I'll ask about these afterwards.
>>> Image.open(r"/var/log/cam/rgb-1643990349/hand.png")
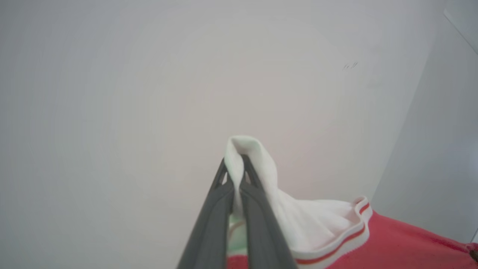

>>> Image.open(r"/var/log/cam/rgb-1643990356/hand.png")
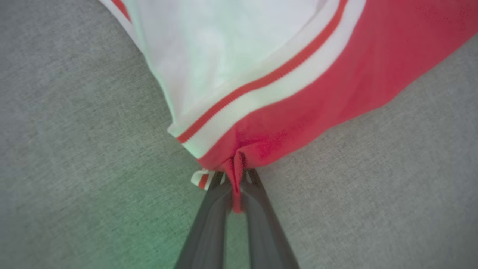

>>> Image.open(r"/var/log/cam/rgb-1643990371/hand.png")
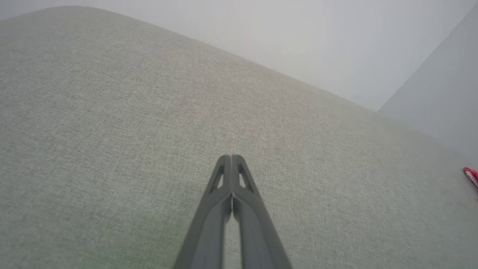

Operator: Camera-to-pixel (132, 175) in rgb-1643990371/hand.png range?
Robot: 17.1cm
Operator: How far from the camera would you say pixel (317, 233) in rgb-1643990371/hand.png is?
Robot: 19.3cm
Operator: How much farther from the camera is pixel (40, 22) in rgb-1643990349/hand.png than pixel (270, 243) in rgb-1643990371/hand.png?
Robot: 19.3cm
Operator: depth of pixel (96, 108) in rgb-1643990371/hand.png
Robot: 20.1cm
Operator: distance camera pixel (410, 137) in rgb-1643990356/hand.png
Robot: 11.1cm
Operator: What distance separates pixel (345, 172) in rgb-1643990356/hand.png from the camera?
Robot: 10.5cm
